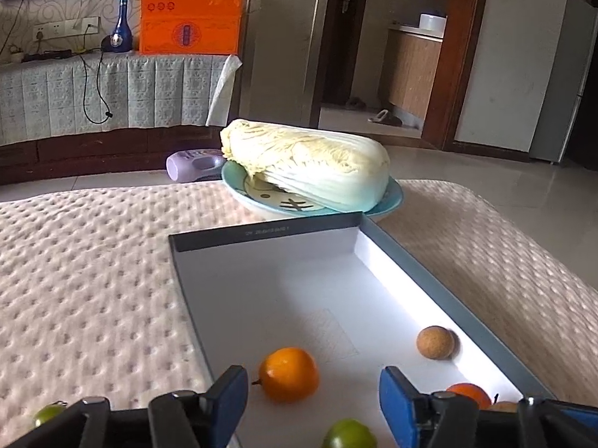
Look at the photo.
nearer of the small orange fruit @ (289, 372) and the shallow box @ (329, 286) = the small orange fruit
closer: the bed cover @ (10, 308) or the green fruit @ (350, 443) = the green fruit
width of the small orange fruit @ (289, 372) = 3.2 cm
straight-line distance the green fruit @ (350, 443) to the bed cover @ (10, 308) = 26.8 cm
